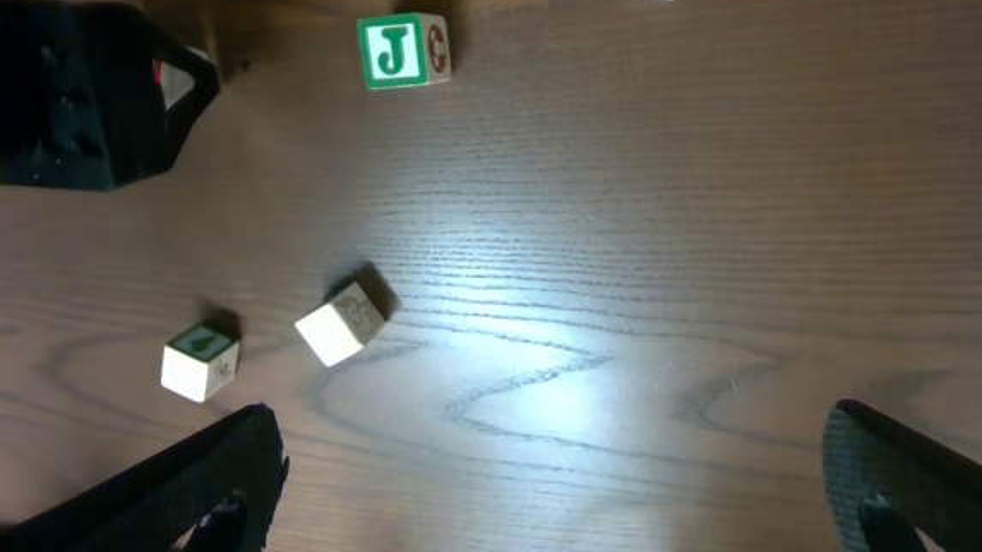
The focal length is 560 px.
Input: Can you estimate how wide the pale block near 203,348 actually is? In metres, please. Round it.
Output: Approx. 0.04 metres
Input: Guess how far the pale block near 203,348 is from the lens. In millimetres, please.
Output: Approx. 330 millimetres
